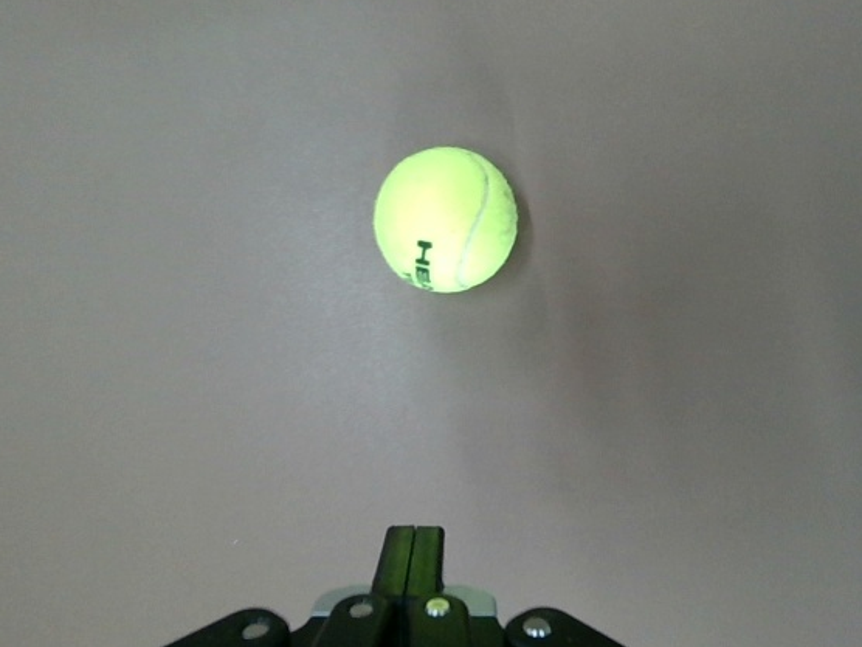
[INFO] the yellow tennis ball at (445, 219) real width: 6.3 cm.
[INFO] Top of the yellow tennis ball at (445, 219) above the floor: 6.1 cm.
